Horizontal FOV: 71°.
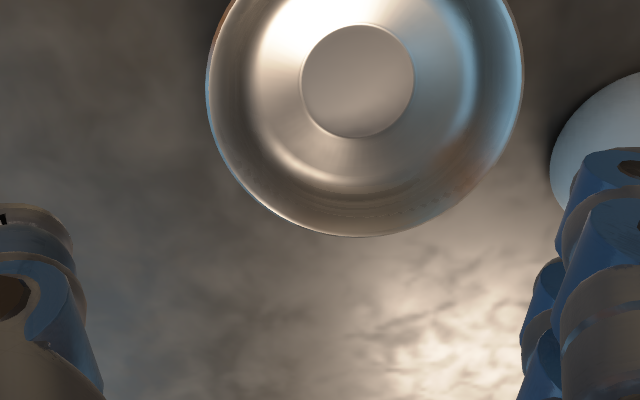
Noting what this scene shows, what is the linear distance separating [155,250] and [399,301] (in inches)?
7.50

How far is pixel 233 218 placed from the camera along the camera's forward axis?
12.61 inches

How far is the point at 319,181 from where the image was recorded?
0.285 meters

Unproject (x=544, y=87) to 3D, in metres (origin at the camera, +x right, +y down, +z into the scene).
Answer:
(0.137, -0.069, 0.276)

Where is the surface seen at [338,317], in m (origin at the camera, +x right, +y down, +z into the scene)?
(0.015, 0.095, 0.366)

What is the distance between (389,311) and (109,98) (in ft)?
0.833

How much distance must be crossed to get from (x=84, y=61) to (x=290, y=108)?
0.408 feet

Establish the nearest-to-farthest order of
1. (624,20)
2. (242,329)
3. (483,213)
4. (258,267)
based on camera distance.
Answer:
(624,20) → (483,213) → (258,267) → (242,329)

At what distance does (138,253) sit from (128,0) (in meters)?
0.174

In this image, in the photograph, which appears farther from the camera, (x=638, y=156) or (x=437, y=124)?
(x=437, y=124)

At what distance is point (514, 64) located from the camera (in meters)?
0.222

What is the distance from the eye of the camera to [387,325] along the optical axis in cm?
37.0

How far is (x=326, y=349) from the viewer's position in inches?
15.08

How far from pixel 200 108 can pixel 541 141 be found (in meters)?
0.219

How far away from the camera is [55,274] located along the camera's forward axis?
0.262ft

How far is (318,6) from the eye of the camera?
242 millimetres

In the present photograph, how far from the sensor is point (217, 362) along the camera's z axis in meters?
0.390

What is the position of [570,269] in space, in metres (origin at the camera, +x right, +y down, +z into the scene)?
(0.043, 0.012, 0.078)

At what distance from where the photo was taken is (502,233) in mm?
328

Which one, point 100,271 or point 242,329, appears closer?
point 100,271

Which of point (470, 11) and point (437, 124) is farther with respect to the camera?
point (437, 124)

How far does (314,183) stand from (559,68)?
162 mm

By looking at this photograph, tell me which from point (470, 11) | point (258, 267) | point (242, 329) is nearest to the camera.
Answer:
point (470, 11)
